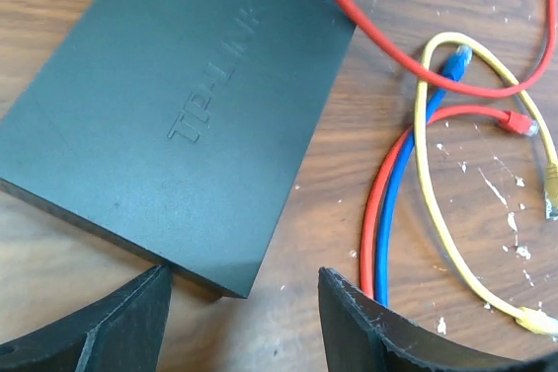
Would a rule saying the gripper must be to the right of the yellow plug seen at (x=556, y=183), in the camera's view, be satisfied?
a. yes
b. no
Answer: b
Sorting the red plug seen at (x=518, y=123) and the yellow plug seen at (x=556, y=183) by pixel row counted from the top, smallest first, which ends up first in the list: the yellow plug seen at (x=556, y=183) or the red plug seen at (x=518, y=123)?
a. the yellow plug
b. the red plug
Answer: b
